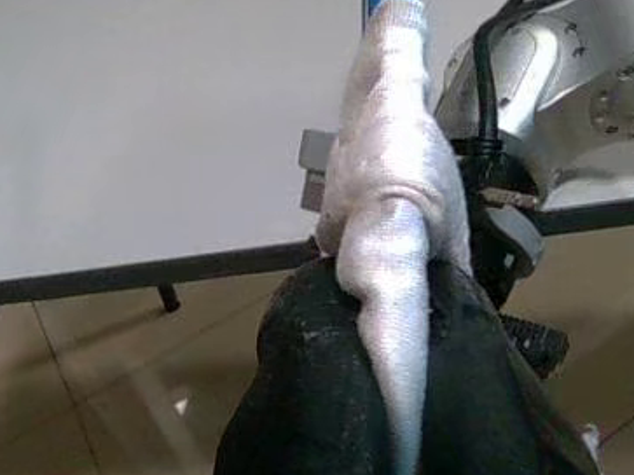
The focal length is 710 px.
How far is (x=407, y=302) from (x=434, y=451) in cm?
1.4

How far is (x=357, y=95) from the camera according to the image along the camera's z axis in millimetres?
92

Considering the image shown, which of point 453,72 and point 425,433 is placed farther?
point 453,72

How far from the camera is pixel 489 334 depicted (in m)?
0.068

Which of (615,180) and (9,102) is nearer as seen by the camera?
(615,180)

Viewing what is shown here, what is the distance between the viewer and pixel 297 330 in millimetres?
69

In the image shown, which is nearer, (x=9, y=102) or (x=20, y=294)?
(x=20, y=294)

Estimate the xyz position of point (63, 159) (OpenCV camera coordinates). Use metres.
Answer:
(-0.145, -0.044, 0.406)

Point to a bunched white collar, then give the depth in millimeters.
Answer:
(395,152), 79 millimeters

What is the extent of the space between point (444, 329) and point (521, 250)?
20.1 centimetres

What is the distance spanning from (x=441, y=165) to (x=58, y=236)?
309 mm

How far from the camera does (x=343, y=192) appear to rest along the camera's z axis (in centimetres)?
8.3

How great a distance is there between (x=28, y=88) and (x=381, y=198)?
0.461 meters

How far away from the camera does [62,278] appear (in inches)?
13.12

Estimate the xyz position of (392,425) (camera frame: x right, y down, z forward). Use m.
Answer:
(0.007, 0.017, 0.064)

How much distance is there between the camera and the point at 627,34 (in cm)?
24.4

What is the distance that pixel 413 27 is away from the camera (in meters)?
0.096

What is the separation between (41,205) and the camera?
1.232ft
